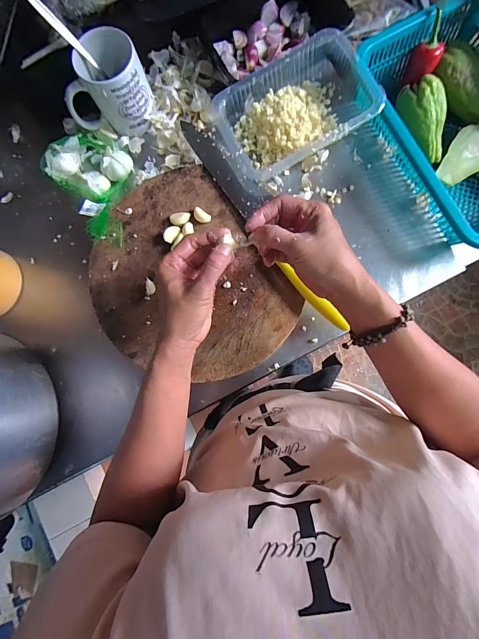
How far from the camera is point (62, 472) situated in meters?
0.412

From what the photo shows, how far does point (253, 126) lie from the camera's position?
0.448 m

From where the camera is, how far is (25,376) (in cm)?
37.6

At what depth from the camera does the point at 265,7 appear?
457mm

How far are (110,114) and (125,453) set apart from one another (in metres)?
0.450

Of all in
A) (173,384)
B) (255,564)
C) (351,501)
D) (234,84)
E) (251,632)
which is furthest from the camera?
(234,84)

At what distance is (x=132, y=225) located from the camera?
0.430 meters

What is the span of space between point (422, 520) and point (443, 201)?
36.4 cm

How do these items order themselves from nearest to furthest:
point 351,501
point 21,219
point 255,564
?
point 255,564
point 351,501
point 21,219

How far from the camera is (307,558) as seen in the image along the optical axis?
6.36 inches

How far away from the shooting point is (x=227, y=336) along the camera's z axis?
40.1cm

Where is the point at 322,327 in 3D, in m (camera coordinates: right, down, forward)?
(0.112, 0.011, 0.417)

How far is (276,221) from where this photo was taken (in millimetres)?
316

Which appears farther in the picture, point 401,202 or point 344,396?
point 401,202

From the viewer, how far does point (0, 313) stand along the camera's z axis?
1.430 feet

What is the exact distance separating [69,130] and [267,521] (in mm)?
570

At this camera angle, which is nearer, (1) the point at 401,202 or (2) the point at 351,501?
(2) the point at 351,501

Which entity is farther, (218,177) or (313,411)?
(218,177)

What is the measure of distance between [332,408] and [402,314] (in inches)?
4.69

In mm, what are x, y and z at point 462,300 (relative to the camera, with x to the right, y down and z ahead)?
(887, -74, 1223)

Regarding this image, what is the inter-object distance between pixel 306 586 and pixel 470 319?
54.24 inches

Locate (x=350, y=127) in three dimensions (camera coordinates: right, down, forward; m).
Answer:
(0.140, -0.242, 0.388)
